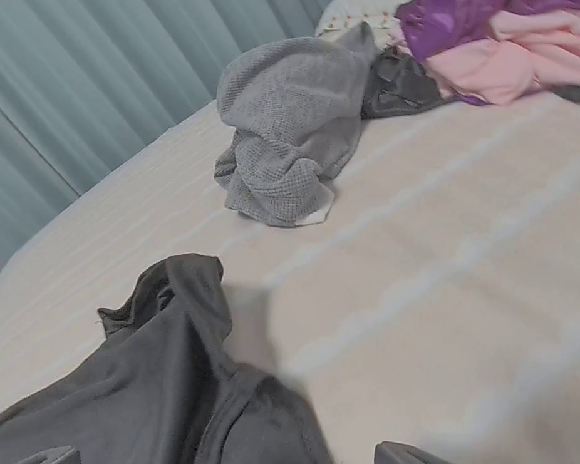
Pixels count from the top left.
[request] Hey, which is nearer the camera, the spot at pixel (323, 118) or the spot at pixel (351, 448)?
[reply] The spot at pixel (351, 448).
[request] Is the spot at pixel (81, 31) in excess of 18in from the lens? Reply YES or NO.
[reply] YES.
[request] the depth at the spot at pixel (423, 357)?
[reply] Approximately 5.9in.
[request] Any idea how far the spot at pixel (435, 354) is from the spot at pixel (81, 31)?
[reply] Approximately 61.4in.
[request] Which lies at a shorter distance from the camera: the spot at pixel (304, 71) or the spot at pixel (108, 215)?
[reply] The spot at pixel (304, 71).
